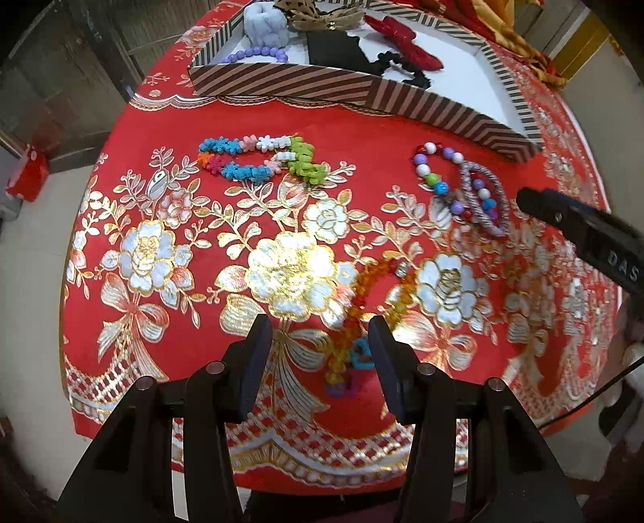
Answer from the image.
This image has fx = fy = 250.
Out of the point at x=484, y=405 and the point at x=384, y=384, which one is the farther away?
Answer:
the point at x=384, y=384
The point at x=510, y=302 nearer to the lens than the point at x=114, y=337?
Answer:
no
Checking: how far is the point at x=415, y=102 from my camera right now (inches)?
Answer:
5.9 in
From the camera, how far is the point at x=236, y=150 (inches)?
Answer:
6.0 in
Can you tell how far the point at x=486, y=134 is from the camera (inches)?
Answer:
6.3 in
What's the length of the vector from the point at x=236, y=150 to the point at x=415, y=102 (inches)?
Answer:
5.5 in
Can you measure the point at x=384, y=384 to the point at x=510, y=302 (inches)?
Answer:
5.6 in
